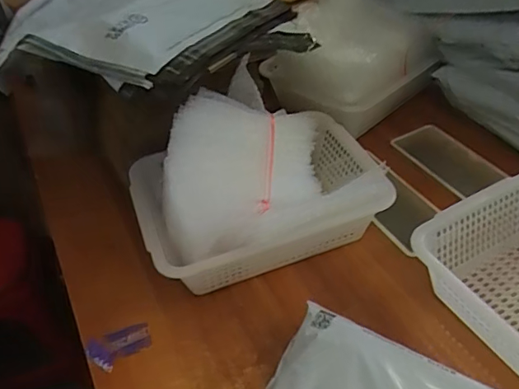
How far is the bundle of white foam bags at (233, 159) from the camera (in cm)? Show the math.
Opposite edges: (165, 224), (315, 124)
Real size ≈ 25.9 cm
Size in the image = √((315 − 165)² + (224 − 124)²) = 180 px
Focal length ≈ 500 px
Depth = focal length × real size / size in the image = 500 × 25.9 / 180 = 71.9 cm
